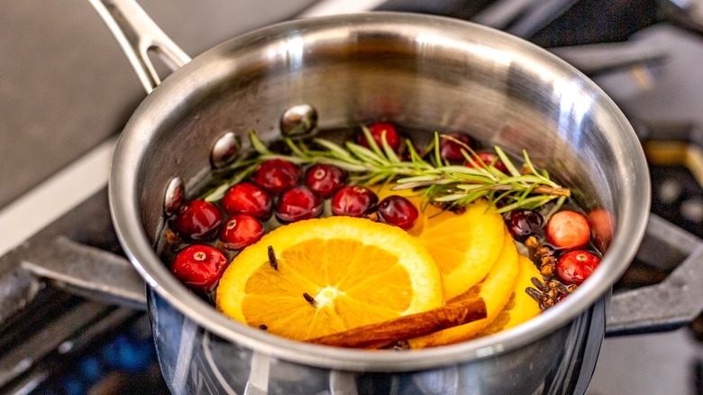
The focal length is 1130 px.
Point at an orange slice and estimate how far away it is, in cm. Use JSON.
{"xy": [329, 278], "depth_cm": 36.7}
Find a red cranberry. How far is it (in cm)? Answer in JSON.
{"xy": [199, 266], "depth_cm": 37.9}
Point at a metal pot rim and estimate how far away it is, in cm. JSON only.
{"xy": [343, 355], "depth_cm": 29.7}
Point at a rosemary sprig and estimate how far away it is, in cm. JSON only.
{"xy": [422, 171], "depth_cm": 41.3}
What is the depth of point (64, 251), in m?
0.44
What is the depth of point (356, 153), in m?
0.43
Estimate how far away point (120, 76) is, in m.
0.48
